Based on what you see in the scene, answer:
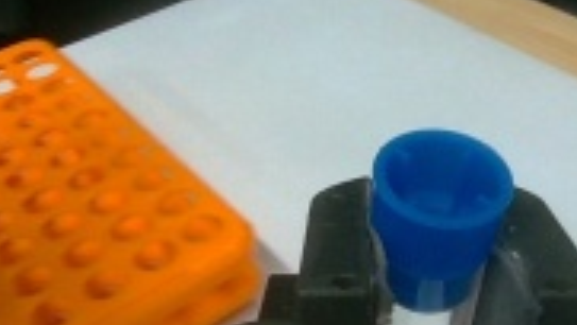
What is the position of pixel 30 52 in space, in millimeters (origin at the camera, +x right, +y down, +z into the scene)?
(-154, -66, 439)

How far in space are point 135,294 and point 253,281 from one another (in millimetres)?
57

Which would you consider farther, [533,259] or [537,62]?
[537,62]

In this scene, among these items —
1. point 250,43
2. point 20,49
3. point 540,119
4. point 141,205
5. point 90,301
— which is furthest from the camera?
point 250,43

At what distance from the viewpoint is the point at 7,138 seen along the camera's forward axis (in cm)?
36.7

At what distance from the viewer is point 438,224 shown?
74 mm

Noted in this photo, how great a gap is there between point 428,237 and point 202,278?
21.5 cm

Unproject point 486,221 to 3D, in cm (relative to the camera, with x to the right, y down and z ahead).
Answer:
(2.2, 0.6, 7.4)

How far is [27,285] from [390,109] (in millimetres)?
237

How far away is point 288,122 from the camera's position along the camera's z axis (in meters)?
0.43

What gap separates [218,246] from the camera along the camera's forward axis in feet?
0.94

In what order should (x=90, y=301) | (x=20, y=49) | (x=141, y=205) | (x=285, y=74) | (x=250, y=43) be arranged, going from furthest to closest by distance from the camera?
(x=250, y=43), (x=285, y=74), (x=20, y=49), (x=141, y=205), (x=90, y=301)

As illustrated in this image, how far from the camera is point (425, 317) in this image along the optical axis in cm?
8.8

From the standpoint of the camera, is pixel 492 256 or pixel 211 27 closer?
pixel 492 256

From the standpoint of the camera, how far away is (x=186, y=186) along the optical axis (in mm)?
319

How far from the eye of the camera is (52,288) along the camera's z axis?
0.919ft

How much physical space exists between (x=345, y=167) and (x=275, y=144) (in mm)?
48

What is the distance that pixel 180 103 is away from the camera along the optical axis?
46.6 centimetres

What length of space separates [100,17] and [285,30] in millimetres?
744

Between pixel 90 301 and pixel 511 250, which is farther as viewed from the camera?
pixel 90 301

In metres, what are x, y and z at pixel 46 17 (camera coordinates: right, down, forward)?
(-0.371, -0.223, 1.126)

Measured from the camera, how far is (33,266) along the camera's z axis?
292 mm

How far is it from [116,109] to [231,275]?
132 millimetres
